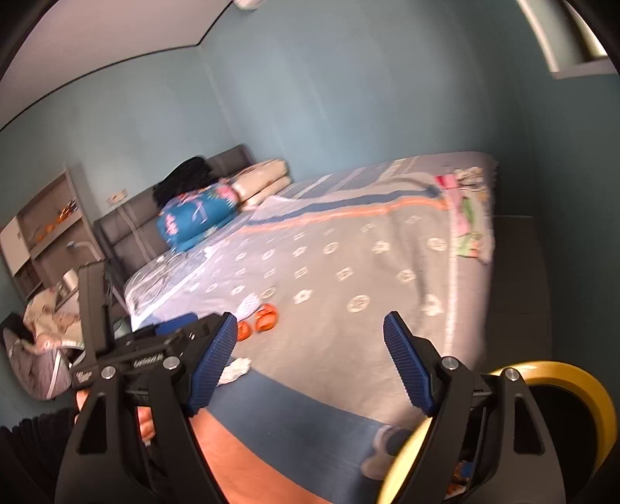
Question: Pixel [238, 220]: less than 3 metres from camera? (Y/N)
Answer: Y

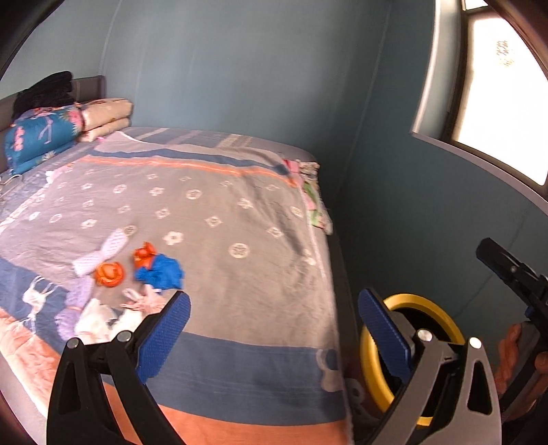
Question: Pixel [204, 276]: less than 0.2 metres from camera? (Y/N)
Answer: N

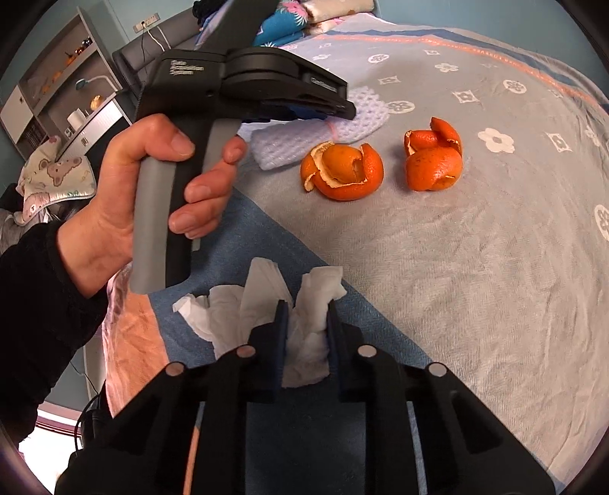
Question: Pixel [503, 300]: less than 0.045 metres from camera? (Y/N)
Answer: N

